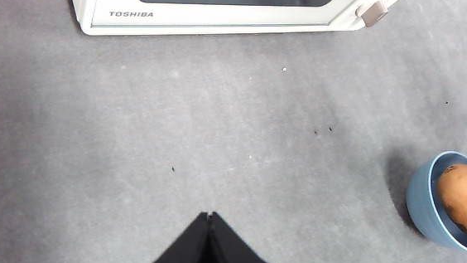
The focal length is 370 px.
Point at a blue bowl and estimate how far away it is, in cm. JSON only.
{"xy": [427, 211], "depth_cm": 42.6}
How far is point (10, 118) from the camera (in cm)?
32.5
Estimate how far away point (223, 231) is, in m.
0.113
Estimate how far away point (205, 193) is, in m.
0.376
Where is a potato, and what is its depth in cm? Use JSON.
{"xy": [453, 179], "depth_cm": 44.7}
